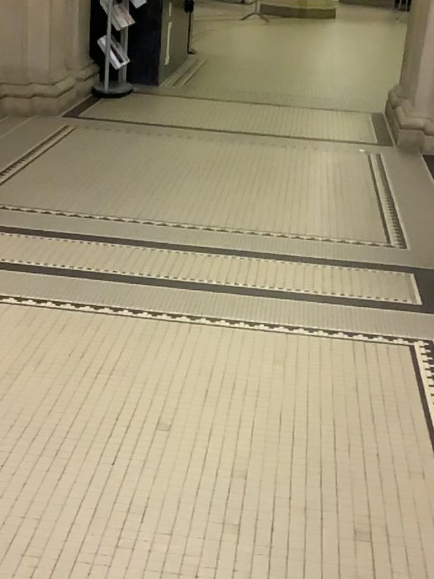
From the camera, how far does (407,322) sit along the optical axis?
4.47 m

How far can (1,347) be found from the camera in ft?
12.7

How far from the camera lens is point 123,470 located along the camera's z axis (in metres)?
3.08

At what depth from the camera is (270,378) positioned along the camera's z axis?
3790 millimetres

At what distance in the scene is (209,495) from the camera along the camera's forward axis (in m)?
2.98

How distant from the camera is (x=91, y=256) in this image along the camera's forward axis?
16.3 ft

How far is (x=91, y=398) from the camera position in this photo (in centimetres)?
352

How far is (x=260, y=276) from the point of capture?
4.88m

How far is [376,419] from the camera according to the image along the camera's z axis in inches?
139
